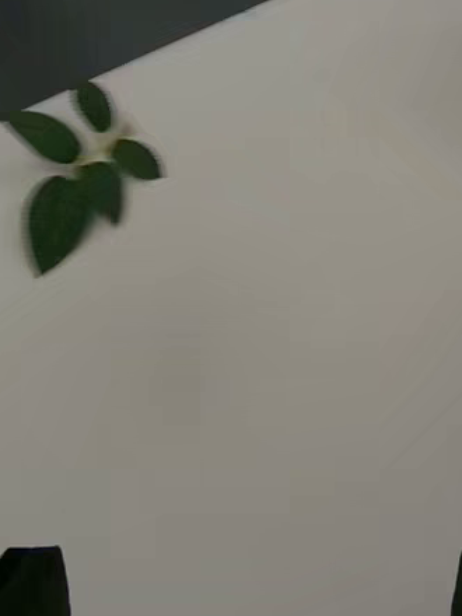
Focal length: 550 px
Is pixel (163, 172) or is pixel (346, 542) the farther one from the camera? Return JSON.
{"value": "pixel (163, 172)"}
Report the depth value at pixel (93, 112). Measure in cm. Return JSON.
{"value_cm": 41.7}
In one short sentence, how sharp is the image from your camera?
The image is somewhat blurry, with smeared edges and little fine detail.
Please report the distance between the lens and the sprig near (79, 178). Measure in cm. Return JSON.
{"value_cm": 40.8}
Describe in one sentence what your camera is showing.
A small cluster of dark green leaves lies on a plain pale surface near the upper left, with a dark area beyond the surface's edge and dark gripper tips at the bottom corners.
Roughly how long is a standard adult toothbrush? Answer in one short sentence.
A standard adult toothbrush is roughly 19 centimetres long.
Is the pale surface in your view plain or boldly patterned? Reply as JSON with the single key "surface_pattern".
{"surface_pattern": "plain"}
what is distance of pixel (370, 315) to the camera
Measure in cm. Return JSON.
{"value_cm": 37.1}
